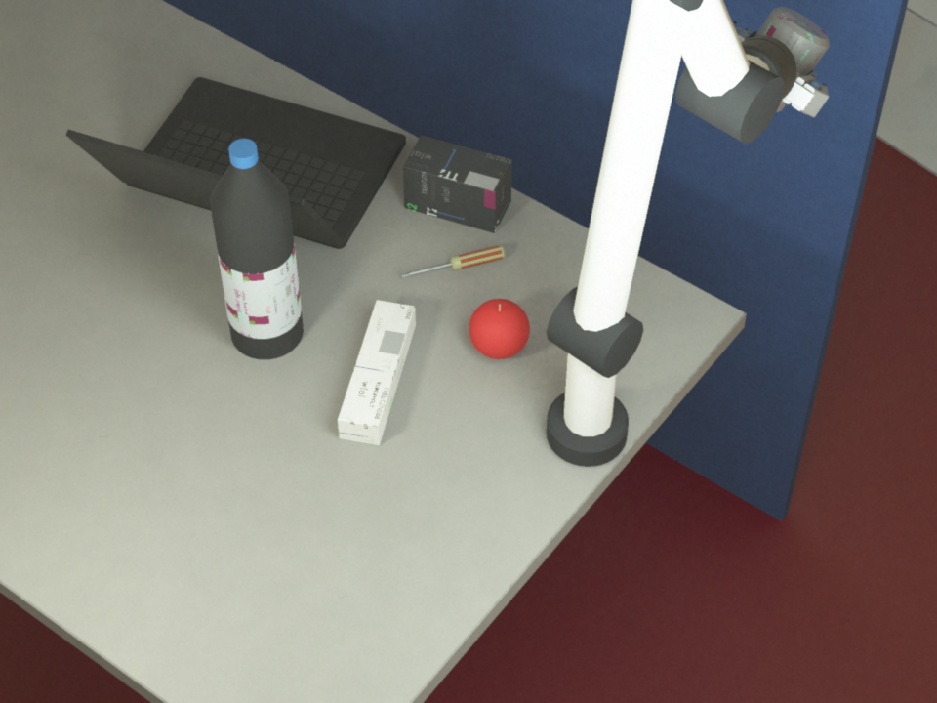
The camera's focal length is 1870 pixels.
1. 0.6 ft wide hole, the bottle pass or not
yes
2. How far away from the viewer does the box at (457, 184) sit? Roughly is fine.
8 ft
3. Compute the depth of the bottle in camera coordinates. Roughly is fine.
7 ft
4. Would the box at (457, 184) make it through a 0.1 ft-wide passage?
no
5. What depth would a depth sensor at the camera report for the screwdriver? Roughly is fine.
8 ft
